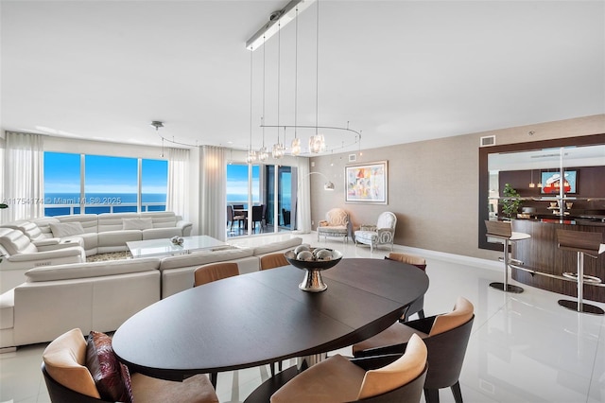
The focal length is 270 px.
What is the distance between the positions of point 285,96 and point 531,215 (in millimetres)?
4813

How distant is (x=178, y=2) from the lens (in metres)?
1.88

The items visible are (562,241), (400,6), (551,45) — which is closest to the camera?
(400,6)

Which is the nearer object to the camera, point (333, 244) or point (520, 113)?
point (520, 113)

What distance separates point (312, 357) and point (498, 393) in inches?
56.6

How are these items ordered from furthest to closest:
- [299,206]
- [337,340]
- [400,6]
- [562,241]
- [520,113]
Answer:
[299,206]
[520,113]
[562,241]
[400,6]
[337,340]

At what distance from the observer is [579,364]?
89.6 inches

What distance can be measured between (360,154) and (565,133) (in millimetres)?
4095

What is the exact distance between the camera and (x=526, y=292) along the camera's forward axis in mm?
3910

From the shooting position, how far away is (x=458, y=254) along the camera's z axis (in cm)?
579

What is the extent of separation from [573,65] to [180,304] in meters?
4.13

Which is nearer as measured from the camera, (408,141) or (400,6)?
(400,6)

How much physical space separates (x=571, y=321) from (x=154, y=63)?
5315 mm

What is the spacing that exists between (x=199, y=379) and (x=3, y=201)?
707 cm

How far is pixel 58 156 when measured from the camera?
6605 millimetres

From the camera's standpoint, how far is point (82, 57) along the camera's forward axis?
2646mm

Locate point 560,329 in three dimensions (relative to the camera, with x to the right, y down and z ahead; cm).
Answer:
(272, 135, 286)

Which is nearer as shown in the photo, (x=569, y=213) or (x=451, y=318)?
(x=451, y=318)

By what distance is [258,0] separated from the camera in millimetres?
1868

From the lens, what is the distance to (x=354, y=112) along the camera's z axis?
14.0 feet

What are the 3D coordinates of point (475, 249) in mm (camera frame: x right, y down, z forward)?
(3524, 975, 5547)

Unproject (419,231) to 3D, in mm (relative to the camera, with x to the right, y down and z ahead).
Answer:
(2803, 715, 6520)

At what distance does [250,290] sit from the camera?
70.2 inches
